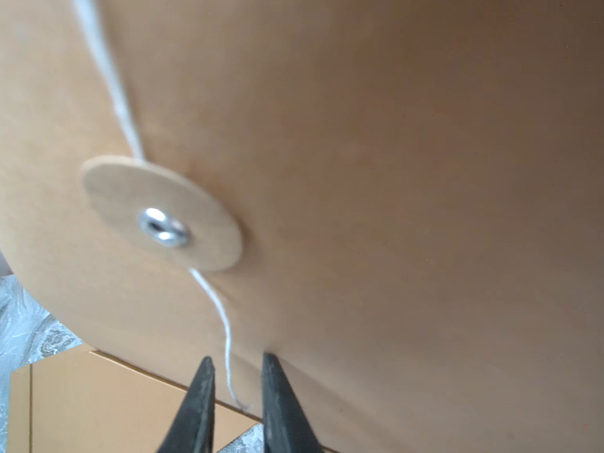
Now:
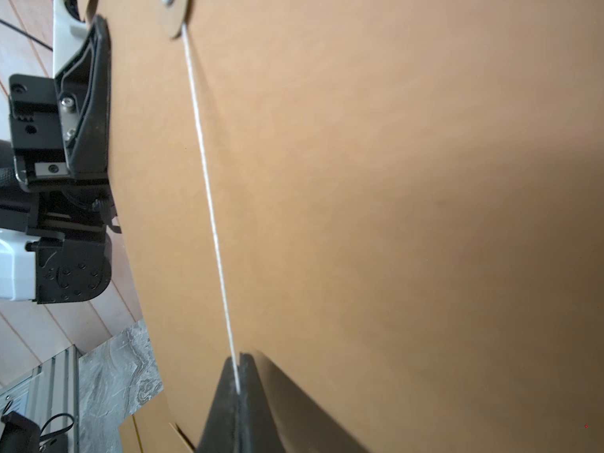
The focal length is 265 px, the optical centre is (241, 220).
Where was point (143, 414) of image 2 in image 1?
[42, 365]
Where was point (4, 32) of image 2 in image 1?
out of view
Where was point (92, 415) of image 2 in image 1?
out of view
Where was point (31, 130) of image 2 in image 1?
moved
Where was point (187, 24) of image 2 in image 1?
moved
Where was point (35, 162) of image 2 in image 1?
moved
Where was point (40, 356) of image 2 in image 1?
out of view
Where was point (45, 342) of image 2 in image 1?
out of view
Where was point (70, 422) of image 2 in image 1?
out of view
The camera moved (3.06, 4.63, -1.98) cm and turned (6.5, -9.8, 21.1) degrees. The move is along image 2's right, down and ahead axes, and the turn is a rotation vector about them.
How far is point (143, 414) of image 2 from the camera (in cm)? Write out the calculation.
Match in image 1: (42, 365)
Lens distortion: small, but non-square pixels can throw off triangulation
Depth by eye ≈ 45.0 cm
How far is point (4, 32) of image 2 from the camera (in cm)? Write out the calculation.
Match in image 1: out of view, so can't triangulate
Depth by eye ≈ 47.1 cm
